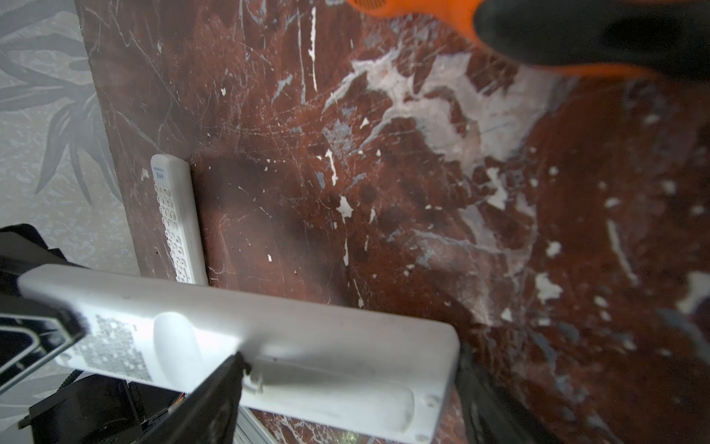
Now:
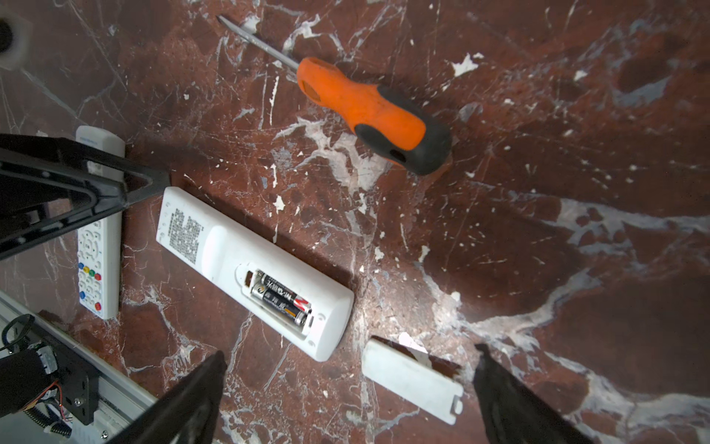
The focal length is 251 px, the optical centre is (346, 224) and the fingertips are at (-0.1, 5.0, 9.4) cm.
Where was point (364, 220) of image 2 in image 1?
[504, 221]
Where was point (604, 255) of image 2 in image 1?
out of view
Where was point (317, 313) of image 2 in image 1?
[424, 398]
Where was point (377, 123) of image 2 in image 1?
out of view
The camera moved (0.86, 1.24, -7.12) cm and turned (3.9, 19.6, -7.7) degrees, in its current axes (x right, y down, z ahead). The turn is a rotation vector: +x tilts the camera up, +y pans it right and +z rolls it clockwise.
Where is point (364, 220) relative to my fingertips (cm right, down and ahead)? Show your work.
In image 1: (504, 221)
Lens distortion: small
With the camera's turn undone = (504, 221) rotated by (-3.9, -19.6, 7.7) degrees = (401, 251)
Parallax in x = 401 − 364 = 37 px
Pixels from centre = 401 − 346 = 55 px
Depth = (focal length × move right − pixels from centre × move ahead) ÷ parallax = (251 × 0.86 − 55 × (-7.12)) ÷ 37 = (215.86 − (-391.6)) ÷ 37 = 607.46 ÷ 37 = 16.4 cm
Right of the camera = (x − centre x) × depth ÷ focal length = (364 − 346) × 16.4 ÷ 251 = 1.2 cm
Down from the camera = (y − centre y) × depth ÷ focal length = (220 − 224) × 16.4 ÷ 251 = -0.3 cm
From the fingertips = (right, down, depth) − fingertips = (1.2, -0.3, 16.4) − (-0.1, 5.0, 9.4) = (1.3, -5.3, 7.0) cm
Between the fingers? no
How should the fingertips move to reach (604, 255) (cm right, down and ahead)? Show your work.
In image 1: out of view, so can't triangulate
Estimated depth ≈ 12.1 cm
Right of the camera = (x − centre x) × depth ÷ focal length = (604 − 346) × 12.1 ÷ 251 = 12.4 cm
Down from the camera = (y − centre y) × depth ÷ focal length = (255 − 224) × 12.1 ÷ 251 = 1.5 cm
From the fingertips = (right, down, depth) − fingertips = (12.4, 1.5, 12.1) − (-0.1, 5.0, 9.4) = (12.5, -3.5, 2.7) cm
Between the fingers? no
